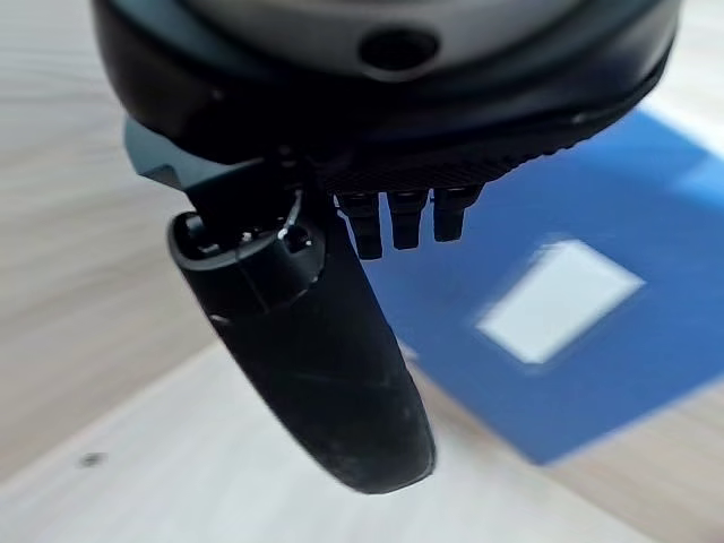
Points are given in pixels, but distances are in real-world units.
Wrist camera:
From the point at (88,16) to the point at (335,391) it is 23.0 cm.
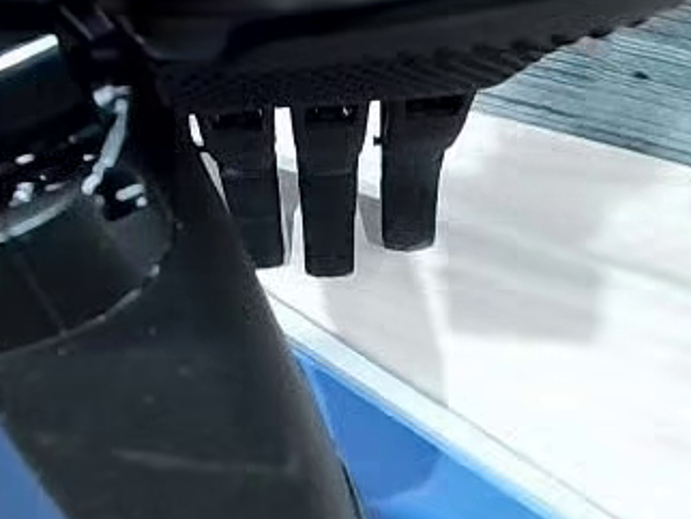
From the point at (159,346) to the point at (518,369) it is 16.1 cm.
